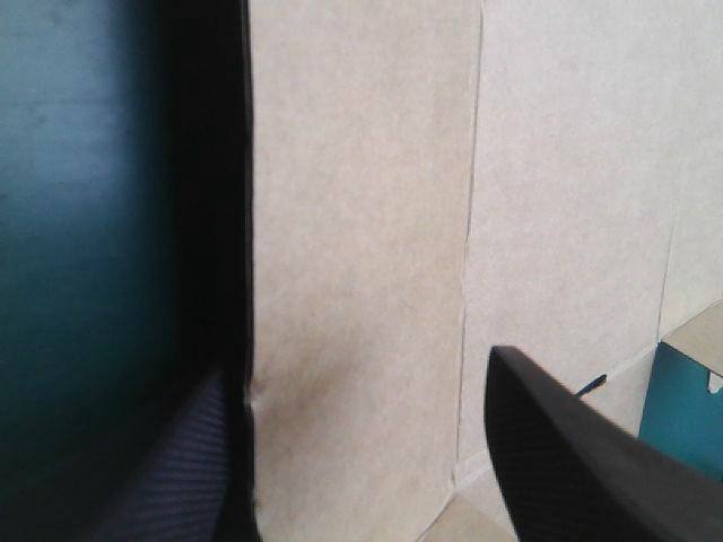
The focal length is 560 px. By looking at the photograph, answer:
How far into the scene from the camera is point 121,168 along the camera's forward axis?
10.6 cm

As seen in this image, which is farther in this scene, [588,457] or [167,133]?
[167,133]

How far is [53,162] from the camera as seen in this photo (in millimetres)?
98

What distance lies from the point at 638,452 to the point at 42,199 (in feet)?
0.336

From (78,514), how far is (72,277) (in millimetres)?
52

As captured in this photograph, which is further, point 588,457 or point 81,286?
point 81,286

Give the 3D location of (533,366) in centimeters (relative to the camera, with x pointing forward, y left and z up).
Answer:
(10.7, -3.4, -2.3)

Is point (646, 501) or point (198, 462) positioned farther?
point (198, 462)

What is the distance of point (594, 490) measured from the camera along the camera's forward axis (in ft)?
0.232

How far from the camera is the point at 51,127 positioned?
96 millimetres

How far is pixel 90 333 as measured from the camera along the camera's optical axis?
0.356 ft

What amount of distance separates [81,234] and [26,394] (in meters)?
0.031

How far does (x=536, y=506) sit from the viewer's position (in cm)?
9.3

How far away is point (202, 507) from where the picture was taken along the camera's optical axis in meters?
0.097

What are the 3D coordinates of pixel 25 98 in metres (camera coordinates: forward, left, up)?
(0.093, 0.055, 0.024)

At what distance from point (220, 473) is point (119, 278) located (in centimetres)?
4.2

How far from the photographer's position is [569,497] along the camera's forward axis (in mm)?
79
